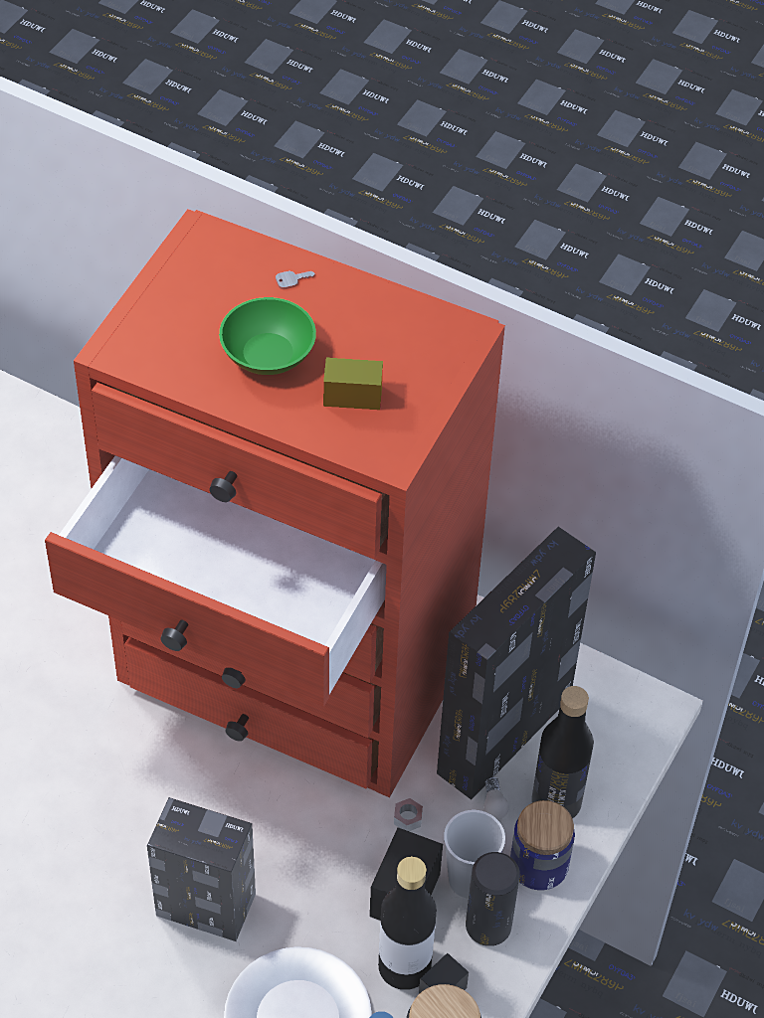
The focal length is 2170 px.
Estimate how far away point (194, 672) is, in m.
2.544
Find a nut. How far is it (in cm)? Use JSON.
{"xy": [411, 807], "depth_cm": 256.2}
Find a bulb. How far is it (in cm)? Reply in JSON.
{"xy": [495, 799], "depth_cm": 254.8}
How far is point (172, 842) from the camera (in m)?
2.347
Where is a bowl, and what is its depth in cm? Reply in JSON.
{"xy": [268, 335], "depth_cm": 221.2}
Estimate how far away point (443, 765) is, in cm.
257.5
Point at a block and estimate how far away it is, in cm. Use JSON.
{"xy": [352, 383], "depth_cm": 213.2}
